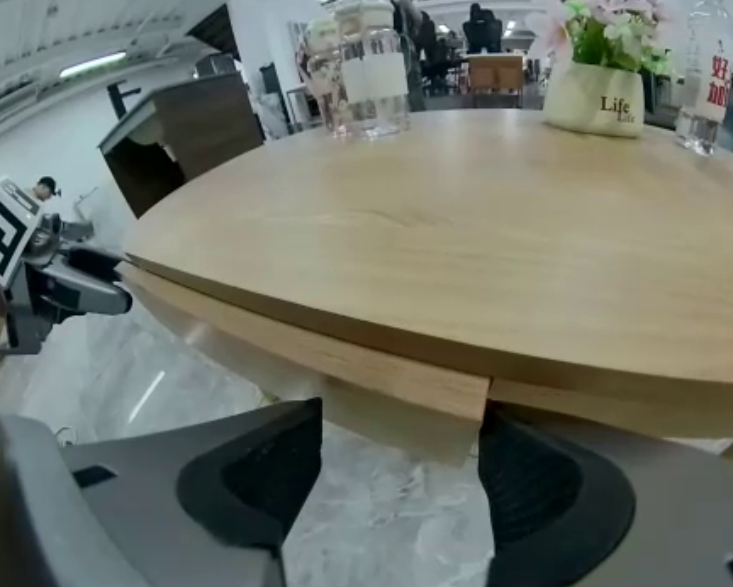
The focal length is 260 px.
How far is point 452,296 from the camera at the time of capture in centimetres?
7.6

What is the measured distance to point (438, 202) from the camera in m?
0.111

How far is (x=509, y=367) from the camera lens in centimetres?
6.1

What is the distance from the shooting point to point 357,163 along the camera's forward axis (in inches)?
6.54

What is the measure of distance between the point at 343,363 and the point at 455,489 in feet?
1.438

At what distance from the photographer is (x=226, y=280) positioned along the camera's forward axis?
10.8 cm

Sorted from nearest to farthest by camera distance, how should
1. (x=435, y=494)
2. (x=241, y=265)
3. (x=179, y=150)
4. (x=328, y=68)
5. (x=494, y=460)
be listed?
(x=494, y=460), (x=241, y=265), (x=328, y=68), (x=435, y=494), (x=179, y=150)

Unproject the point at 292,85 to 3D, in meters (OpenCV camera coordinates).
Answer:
(-1.157, -3.023, 3.090)

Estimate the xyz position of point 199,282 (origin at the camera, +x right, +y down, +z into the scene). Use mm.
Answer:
(-84, -5, 119)

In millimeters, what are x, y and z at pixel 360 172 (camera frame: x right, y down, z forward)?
(-5, -76, 151)

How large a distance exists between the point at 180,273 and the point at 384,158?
0.474 feet

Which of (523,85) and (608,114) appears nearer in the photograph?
(608,114)

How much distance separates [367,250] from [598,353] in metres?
0.084

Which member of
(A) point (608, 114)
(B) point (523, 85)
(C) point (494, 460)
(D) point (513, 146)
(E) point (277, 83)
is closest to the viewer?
(C) point (494, 460)

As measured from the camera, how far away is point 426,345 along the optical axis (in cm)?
7.4

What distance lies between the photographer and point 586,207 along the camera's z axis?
0.295 ft

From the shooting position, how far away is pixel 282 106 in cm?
336.1

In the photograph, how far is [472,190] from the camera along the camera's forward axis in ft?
0.370

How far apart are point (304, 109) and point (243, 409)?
4202mm

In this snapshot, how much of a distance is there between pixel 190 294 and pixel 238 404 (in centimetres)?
56.8

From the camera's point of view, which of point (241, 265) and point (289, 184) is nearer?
point (241, 265)

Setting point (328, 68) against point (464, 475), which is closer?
point (328, 68)

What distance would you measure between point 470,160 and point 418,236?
0.081 m
